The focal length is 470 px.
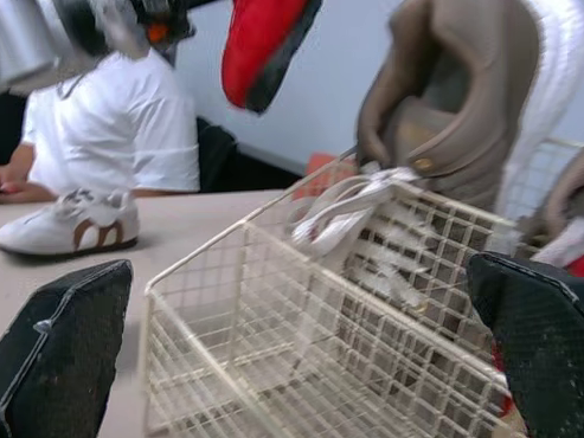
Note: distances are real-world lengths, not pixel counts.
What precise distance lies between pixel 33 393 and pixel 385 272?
25.7 cm

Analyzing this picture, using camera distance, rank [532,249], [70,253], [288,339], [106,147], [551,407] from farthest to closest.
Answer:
[106,147] → [70,253] → [288,339] → [532,249] → [551,407]

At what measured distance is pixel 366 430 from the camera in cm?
32.6

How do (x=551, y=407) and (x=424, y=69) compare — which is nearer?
(x=551, y=407)

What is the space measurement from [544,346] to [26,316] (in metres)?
0.082

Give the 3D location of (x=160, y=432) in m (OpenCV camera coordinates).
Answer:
(-0.087, 0.141, 0.295)

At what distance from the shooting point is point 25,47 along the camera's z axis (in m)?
0.259

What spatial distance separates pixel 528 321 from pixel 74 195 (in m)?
0.539

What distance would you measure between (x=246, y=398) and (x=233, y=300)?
0.102 m

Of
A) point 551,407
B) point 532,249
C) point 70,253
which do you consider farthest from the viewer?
point 70,253

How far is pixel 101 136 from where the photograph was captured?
971mm

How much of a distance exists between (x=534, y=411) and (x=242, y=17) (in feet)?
0.697

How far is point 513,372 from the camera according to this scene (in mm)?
88

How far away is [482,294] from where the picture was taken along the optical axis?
9.8 cm

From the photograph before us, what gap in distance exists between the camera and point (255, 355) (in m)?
0.340

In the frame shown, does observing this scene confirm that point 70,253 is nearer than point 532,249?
No

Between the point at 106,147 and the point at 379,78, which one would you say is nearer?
the point at 379,78

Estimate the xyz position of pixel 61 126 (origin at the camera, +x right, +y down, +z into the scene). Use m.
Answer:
(-0.509, -0.204, 0.981)

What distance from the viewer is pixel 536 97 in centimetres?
26.4

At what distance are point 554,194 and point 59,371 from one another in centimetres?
20.1

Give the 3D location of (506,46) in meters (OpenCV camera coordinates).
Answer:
(0.111, -0.089, 0.245)

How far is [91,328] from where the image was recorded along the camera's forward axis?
76 millimetres

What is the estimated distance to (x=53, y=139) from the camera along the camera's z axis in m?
0.986
